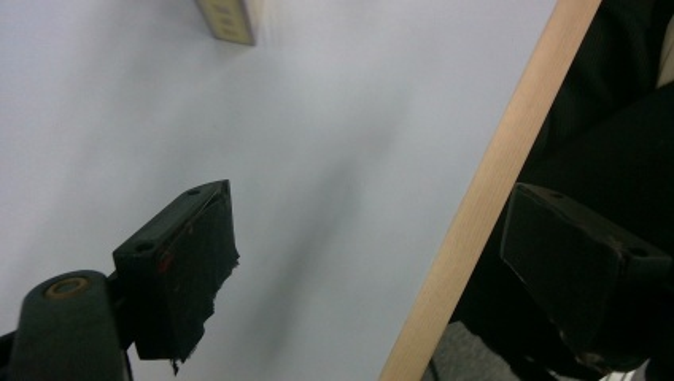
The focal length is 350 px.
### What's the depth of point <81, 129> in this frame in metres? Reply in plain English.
The camera is 0.176 meters from point <81, 129>.

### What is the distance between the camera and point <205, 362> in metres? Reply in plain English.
Roughly 0.184 meters from the viewpoint.

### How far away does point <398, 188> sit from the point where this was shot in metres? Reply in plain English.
Somewhere near 0.194 meters.

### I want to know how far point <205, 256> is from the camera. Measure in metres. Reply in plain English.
Roughly 0.082 meters from the viewpoint.

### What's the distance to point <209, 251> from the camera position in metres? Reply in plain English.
0.084 meters from the camera.

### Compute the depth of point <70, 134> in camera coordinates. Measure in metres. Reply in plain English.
Point <70, 134> sits about 0.176 meters away.

